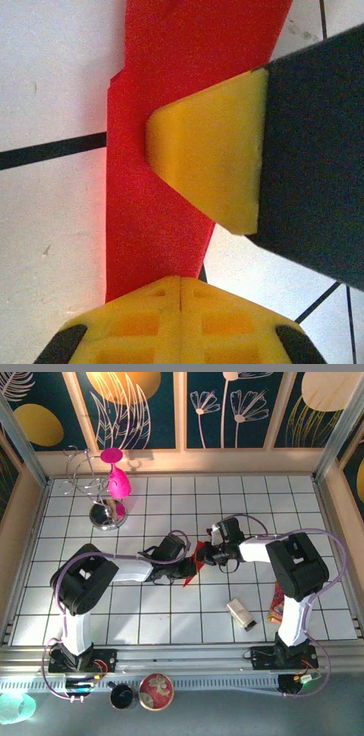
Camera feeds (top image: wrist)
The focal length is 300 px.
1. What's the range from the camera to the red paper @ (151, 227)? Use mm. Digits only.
89
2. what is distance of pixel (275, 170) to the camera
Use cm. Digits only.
5.6
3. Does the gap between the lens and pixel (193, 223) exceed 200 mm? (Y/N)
N
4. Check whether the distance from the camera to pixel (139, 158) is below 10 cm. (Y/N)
Y
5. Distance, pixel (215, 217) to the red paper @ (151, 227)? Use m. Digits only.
0.029
